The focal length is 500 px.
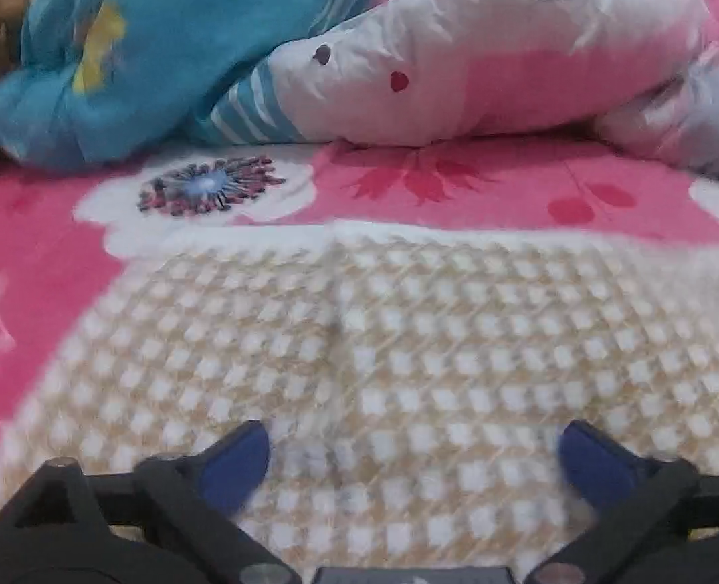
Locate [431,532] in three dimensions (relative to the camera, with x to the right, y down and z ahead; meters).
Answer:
(0.018, 0.062, 0.120)

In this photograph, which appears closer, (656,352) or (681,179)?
(656,352)

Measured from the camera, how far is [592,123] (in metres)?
0.511

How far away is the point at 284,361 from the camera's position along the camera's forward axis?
0.163 metres

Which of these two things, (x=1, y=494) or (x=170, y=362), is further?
(x=170, y=362)

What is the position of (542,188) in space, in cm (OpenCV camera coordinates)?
(15.9, -9.3, 41.7)

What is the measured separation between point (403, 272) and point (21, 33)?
599 mm

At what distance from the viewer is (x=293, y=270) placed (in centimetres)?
18.8

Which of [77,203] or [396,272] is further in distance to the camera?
[77,203]

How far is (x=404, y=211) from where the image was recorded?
0.375 meters

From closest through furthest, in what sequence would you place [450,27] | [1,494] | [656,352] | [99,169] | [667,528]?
[667,528] < [1,494] < [656,352] < [450,27] < [99,169]

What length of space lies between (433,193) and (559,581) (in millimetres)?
369

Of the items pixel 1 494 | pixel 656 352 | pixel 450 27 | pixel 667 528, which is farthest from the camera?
pixel 450 27

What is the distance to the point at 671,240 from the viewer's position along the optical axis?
1.110 feet

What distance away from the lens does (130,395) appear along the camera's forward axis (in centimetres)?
14.8

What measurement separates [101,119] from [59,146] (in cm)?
6.3

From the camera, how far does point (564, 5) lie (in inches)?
14.79

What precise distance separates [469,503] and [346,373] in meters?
0.054

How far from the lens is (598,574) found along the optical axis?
0.056m

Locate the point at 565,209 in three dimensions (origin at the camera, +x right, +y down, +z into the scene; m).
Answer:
(0.164, -0.068, 0.379)

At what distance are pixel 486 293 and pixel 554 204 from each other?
255mm

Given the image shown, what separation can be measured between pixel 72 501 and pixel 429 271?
13.6 cm

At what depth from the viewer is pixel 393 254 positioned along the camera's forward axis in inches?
7.18
